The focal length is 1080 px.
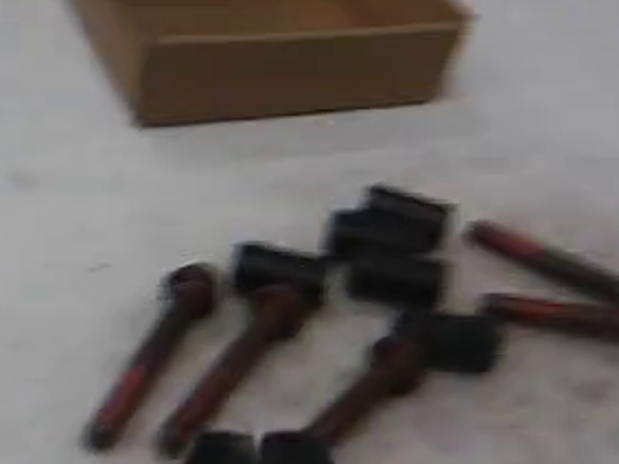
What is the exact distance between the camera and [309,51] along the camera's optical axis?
16.91 inches

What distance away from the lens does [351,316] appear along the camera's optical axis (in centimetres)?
36.1

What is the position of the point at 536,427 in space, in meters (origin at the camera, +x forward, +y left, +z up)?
(0.339, -0.069, -0.060)

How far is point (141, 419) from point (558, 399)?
134mm

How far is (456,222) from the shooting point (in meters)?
0.418

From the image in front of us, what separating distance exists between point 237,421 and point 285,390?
0.067 feet

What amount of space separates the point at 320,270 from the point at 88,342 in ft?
0.265

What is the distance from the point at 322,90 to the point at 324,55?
0.69 inches

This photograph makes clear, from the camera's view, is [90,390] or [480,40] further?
[480,40]

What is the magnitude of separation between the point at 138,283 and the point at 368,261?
0.077 meters

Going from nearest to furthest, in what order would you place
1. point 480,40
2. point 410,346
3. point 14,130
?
1. point 410,346
2. point 14,130
3. point 480,40

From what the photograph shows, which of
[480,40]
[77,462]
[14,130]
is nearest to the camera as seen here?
[77,462]

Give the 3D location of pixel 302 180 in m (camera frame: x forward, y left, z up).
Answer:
(0.417, 0.003, 0.020)

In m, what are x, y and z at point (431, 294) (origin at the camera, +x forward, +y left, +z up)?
(0.366, -0.041, -0.021)

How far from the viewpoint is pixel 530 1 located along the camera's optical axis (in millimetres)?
599

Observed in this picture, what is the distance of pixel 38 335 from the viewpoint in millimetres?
322

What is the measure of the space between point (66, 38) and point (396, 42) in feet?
0.472

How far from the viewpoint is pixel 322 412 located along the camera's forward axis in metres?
0.323

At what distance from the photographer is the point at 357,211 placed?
402 mm

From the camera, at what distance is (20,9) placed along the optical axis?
0.477 m

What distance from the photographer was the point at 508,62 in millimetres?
534

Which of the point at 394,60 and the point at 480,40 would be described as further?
the point at 480,40

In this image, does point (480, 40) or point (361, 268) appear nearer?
point (361, 268)
